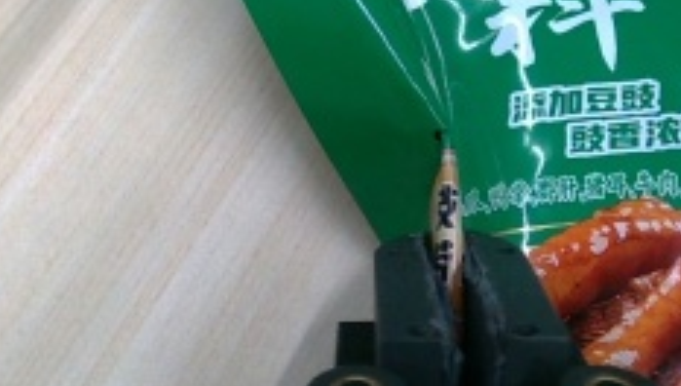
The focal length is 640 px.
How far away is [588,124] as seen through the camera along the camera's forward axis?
111mm

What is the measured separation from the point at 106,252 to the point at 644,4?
0.371 ft

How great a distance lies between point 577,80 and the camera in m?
0.115

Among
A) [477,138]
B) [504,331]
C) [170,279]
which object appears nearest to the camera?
[504,331]

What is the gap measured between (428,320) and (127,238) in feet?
0.227

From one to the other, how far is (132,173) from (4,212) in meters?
0.025

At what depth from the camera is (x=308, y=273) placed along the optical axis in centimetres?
11.7

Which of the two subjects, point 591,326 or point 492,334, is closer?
point 492,334

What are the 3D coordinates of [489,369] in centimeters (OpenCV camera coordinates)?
(1.8, 2.1, 7.3)

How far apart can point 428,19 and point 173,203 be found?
5.9 centimetres

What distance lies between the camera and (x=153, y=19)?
0.474 feet

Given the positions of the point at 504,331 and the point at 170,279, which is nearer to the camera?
the point at 504,331

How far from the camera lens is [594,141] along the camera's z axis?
10.9cm

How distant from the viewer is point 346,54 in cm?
10.3

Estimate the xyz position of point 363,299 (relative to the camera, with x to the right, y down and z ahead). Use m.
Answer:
(0.004, 0.019, 0.114)

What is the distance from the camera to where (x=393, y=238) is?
0.319ft

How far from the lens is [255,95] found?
13.4cm

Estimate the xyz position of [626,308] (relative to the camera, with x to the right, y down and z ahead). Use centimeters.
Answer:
(4.6, 1.8, 9.7)

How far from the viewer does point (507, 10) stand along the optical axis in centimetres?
12.3

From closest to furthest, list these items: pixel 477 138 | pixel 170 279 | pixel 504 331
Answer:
1. pixel 504 331
2. pixel 477 138
3. pixel 170 279

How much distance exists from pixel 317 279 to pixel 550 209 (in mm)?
43

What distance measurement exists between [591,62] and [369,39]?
0.044 meters

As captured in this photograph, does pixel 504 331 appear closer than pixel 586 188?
Yes
